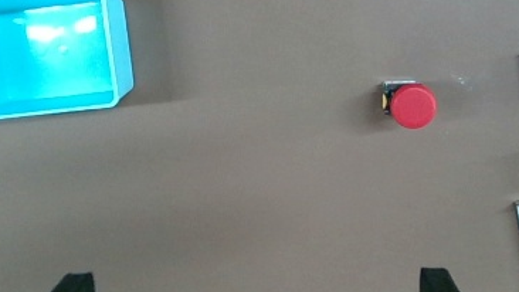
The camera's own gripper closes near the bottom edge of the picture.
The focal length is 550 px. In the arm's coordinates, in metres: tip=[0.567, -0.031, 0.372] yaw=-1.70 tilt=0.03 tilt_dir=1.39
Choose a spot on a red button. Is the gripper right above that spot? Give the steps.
Red button: pixel (411, 105)
Spot straight below the gripper: (295, 104)
Gap right in the image ≈ 0.102 m
Gap up in the image ≈ 0.008 m
Image right, in the arm's axes = (cos(yaw), sin(yaw)) = (cos(-1.70), sin(-1.70)) = (-0.129, -0.992)
Image up, in the arm's axes = (-sin(yaw), cos(yaw)) = (0.992, -0.129)
Move = gap right × image right + gap up × image up = 0.102 × (-0.129, -0.992) + 0.008 × (0.992, -0.129) = (-0.005, -0.102) m
Goal = tip + move = (0.567, -0.031) + (-0.005, -0.102) = (0.562, -0.133) m
Distance to move = √((-0.005)² + (-0.102)²) = 0.102 m
Lined up (within 0.02 m)? 0.102 ≥ 0.02, so no
